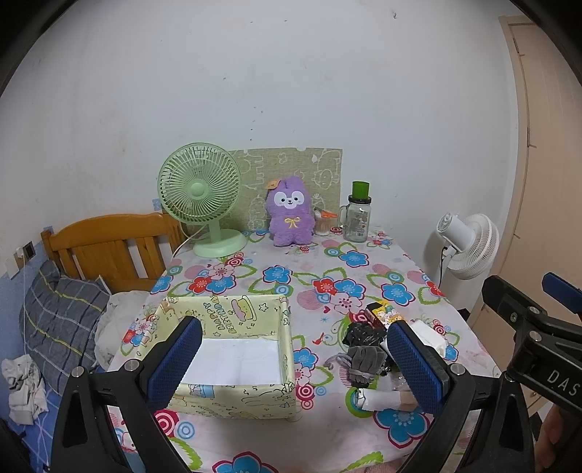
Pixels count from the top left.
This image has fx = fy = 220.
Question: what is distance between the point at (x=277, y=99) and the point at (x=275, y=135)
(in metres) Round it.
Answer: 0.12 m

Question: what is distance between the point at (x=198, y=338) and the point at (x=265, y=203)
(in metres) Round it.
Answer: 0.63 m

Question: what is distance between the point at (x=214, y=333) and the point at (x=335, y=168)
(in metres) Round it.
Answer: 0.63 m

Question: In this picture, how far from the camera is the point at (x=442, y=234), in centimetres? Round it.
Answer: 73 cm

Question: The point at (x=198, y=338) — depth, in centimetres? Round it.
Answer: 10 cm

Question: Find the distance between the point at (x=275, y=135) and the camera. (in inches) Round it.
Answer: 25 in

